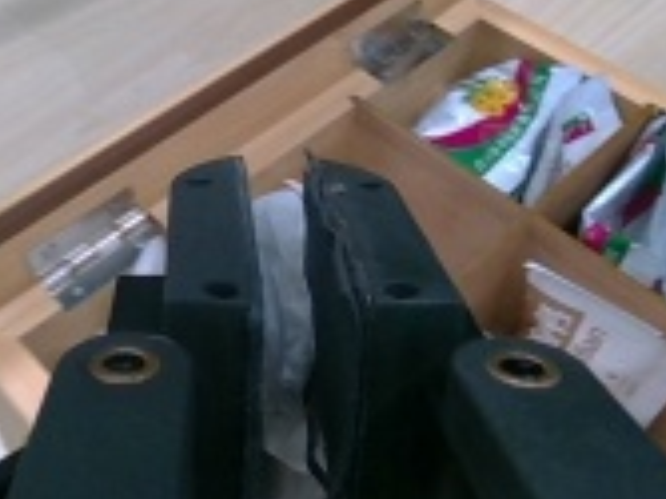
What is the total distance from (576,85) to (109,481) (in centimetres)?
27.4

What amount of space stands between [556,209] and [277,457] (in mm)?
197

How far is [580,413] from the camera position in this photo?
73mm

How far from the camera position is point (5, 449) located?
286 millimetres

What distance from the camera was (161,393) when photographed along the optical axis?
2.71 inches

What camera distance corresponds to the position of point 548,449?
6.8 centimetres

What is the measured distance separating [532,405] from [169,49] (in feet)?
0.69

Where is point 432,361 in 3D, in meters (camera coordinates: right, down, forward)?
(0.009, 0.010, 0.084)

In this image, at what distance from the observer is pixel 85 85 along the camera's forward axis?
0.785ft

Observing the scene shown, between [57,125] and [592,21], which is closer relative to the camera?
[57,125]

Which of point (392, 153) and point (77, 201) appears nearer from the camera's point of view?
point (77, 201)

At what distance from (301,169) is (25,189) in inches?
3.69

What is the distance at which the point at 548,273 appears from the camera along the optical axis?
259mm

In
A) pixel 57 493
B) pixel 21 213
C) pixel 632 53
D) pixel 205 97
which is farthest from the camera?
pixel 632 53

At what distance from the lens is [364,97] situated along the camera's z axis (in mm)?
297

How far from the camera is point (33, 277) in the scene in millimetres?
238

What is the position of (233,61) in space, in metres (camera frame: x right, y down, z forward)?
(-0.033, -0.061, 0.277)

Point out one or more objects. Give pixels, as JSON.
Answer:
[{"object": "white tea packet", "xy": [277, 313]}]
